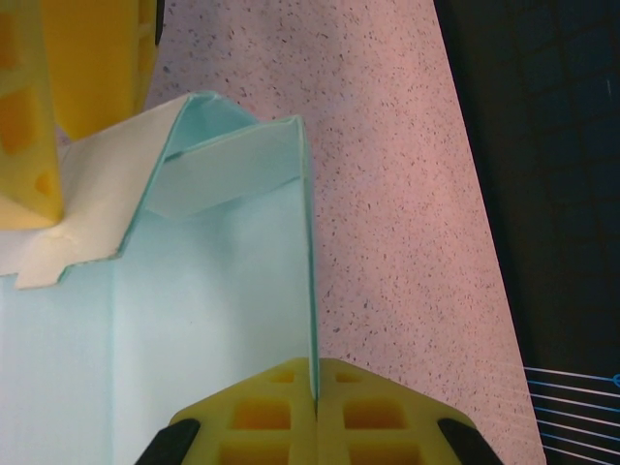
* **more distant of point (411, 51) / point (462, 113):** Point (462, 113)
* **farther from camera (point (380, 97) vs point (514, 324)):** Point (514, 324)
* **line length point (411, 51) to point (453, 300):** 22.8 cm
* **depth reading for point (453, 300):** 34.6 cm
* **distance camera to point (563, 347):** 41.7 cm
